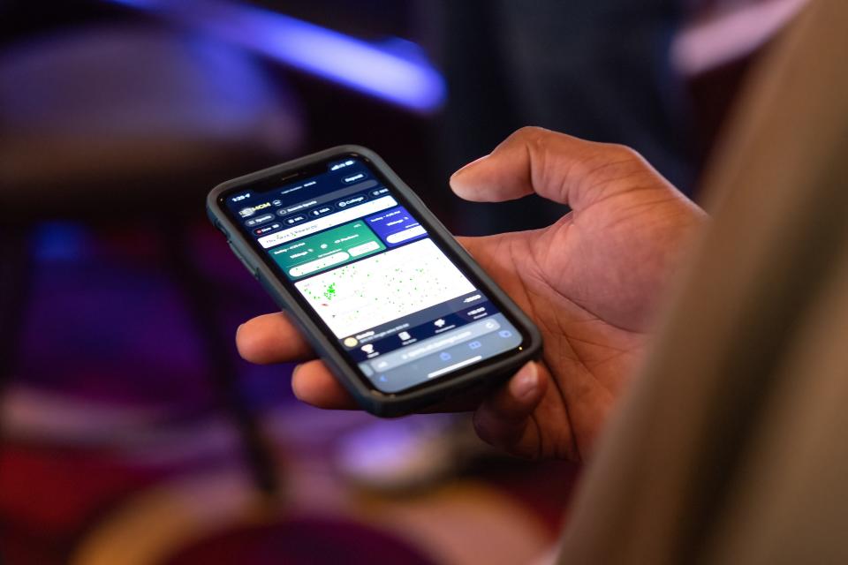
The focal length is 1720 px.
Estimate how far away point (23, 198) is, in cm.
112.0
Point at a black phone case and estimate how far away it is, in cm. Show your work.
Pixel: (326, 343)
Opposite edges: (220, 184), (493, 383)
Apparent size = √((493 - 220)² + (383 - 184)²) = 338 px
Physical size ≈ 15.4 cm
Distance from the camera = focal length × physical size / apparent size = 1720 × 15.4 / 338 = 78.4 cm
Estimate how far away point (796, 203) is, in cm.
52.7
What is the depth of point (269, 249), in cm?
79.9
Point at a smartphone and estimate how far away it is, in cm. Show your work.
Pixel: (374, 281)
Opposite edges: (238, 177), (498, 379)
Apparent size = √((498 - 238)² + (379 - 177)²) = 329 px
Physical size ≈ 15.2 cm
Distance from the camera = focal length × physical size / apparent size = 1720 × 15.2 / 329 = 79.5 cm
